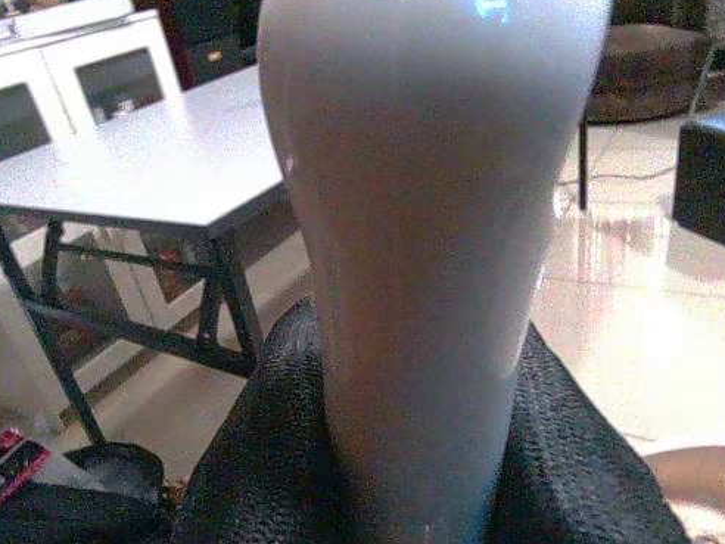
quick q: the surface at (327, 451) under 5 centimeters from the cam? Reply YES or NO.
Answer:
NO.
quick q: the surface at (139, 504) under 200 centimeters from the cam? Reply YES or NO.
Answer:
YES.
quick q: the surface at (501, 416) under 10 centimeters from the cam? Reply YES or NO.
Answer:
YES.
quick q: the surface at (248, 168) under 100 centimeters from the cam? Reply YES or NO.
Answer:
YES.
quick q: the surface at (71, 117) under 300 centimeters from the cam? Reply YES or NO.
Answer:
YES.
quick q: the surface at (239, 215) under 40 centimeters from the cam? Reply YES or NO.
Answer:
NO.
